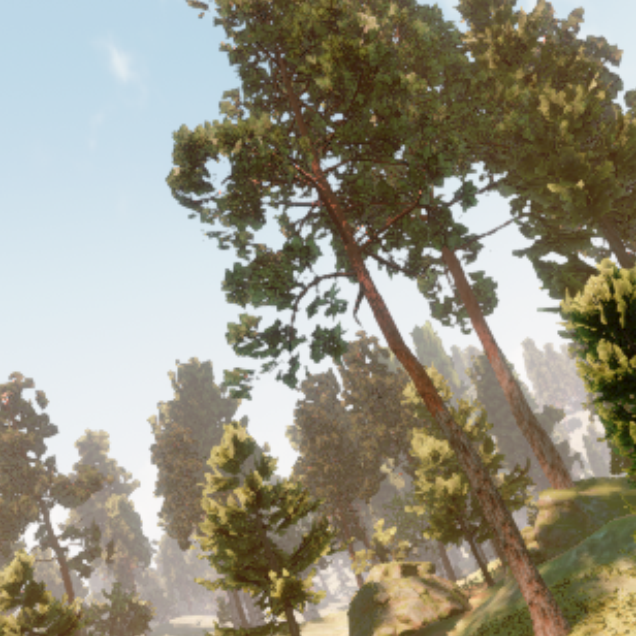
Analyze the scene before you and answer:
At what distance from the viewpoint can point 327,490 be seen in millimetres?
69802

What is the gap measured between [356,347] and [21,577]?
4292 cm

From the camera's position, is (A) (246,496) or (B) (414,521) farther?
(B) (414,521)

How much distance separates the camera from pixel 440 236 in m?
40.6

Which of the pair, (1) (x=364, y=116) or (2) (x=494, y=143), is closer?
(1) (x=364, y=116)

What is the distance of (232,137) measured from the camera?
3666 centimetres

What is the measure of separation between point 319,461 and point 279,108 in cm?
3808

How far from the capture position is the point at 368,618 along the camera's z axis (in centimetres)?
3994

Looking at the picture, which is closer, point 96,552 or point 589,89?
point 589,89

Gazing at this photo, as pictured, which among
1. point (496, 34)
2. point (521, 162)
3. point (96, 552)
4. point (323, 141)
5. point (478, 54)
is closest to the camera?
point (323, 141)

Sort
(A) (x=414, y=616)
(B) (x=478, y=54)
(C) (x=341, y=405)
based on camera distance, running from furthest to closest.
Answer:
(C) (x=341, y=405)
(B) (x=478, y=54)
(A) (x=414, y=616)

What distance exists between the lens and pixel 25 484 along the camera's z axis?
260 ft

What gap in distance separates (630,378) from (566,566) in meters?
28.5

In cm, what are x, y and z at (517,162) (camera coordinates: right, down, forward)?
(1729, -1346, 5443)

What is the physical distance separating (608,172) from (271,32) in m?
26.2

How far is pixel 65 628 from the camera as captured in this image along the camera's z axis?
148ft

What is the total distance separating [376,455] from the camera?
76621 millimetres

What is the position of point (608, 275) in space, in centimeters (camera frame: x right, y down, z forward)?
(587, -87, 1248)

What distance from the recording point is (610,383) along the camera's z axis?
39.4ft

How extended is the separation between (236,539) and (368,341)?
41039 mm

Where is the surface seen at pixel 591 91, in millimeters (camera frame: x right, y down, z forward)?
(23721, -19604, 53639)

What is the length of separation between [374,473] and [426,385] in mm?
40752

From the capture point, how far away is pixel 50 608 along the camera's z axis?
4352cm
